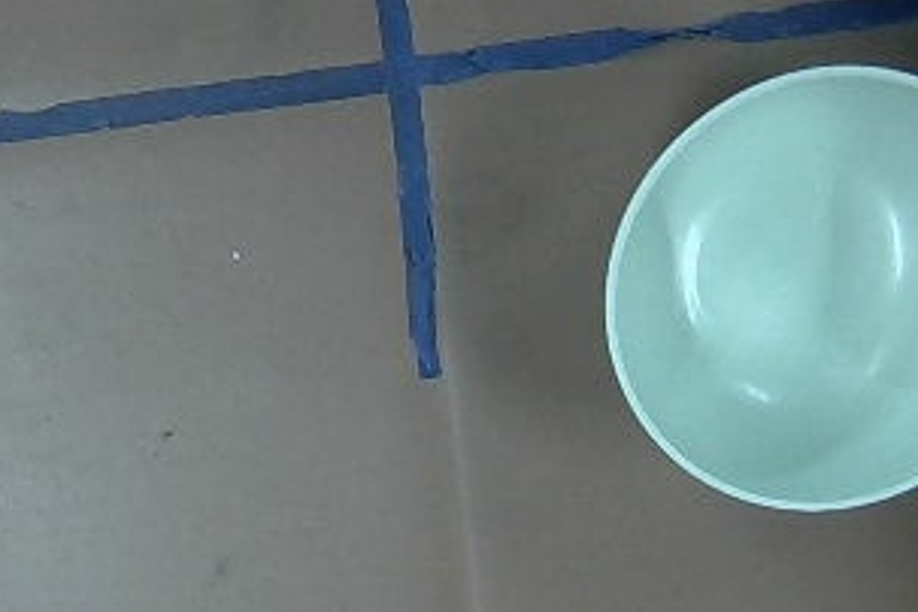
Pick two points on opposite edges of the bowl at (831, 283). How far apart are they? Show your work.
Real span ≈ 13.6 cm
Edges: (830, 68), (830, 507)
Span in pixels = 507 - 68 = 439 px
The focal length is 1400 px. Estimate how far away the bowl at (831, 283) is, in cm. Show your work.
Distance from the camera = focal length × real span / span in pixels = 1400 × 13.6 / 439 = 43.4 cm
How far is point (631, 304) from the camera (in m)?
0.446
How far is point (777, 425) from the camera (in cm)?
46.6
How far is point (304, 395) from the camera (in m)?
0.475
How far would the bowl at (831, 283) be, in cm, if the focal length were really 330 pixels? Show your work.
Distance from the camera = focal length × real span / span in pixels = 330 × 13.6 / 439 = 10.2 cm
